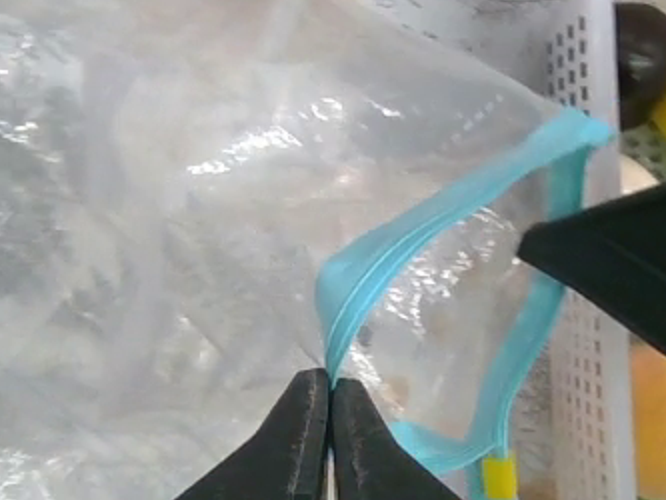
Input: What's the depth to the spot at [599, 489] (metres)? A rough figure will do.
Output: Close to 0.36 metres.
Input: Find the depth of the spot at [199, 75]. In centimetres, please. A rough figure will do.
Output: That's 38 centimetres.
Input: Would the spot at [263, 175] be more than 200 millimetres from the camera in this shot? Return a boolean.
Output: True
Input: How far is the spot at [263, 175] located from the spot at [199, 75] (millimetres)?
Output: About 55 millimetres.
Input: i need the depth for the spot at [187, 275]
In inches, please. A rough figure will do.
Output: Somewhere near 15 inches.
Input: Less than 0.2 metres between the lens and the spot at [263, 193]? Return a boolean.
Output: False
